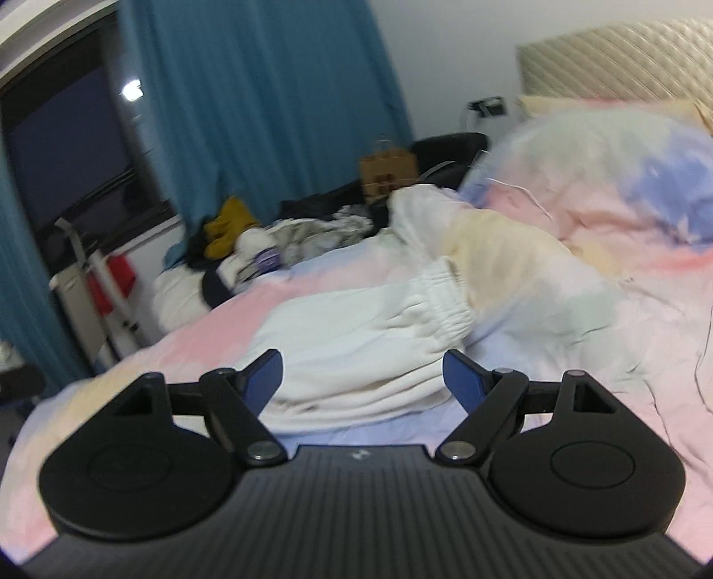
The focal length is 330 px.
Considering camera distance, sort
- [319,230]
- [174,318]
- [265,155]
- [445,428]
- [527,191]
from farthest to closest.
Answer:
[265,155]
[319,230]
[174,318]
[527,191]
[445,428]

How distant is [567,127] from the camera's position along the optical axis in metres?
0.486

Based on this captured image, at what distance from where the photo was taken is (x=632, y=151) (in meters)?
0.389

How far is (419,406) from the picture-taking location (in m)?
0.358

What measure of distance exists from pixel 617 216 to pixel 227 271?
1185mm

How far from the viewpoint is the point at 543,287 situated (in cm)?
36.3

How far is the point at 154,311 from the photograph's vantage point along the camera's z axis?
1139 millimetres

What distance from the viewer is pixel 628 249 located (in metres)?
0.385

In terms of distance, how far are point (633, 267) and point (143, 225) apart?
194.0 centimetres

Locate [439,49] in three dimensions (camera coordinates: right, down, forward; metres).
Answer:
(0.359, -1.139, 1.324)

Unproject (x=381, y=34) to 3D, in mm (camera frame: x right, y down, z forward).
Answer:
(90, -1469, 1598)

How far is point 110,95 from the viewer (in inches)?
49.62

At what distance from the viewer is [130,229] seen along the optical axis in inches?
56.68

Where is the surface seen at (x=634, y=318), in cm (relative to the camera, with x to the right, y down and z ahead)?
(29.5, 4.2, 27.7)

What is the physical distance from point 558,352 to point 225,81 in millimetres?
1785

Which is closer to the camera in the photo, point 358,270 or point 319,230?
point 358,270

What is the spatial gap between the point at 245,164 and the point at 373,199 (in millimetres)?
682

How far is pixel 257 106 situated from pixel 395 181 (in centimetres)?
81.4

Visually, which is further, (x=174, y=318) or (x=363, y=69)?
(x=363, y=69)

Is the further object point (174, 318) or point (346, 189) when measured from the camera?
point (346, 189)

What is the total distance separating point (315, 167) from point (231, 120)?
1.731 ft

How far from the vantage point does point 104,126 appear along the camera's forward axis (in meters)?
1.316

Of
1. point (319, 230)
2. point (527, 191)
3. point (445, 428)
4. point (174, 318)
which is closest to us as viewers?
point (445, 428)
